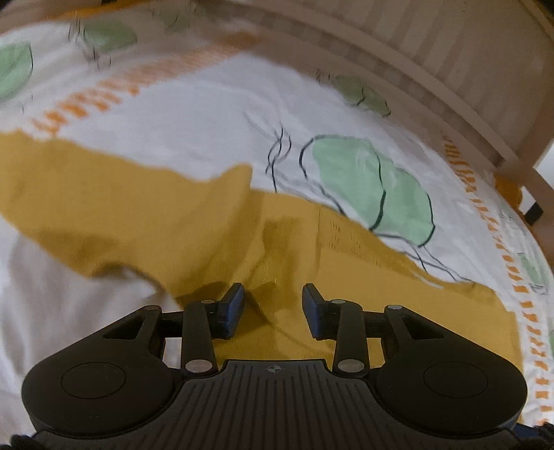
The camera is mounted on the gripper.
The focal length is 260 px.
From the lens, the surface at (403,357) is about 6 centimetres away.
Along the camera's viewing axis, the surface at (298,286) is 19 centimetres out.
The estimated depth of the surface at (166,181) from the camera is 21 centimetres.
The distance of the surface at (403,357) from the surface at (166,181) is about 22 centimetres.
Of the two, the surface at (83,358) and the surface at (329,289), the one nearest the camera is the surface at (83,358).
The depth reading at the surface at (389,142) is 53 centimetres.
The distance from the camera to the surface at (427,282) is 25 centimetres.
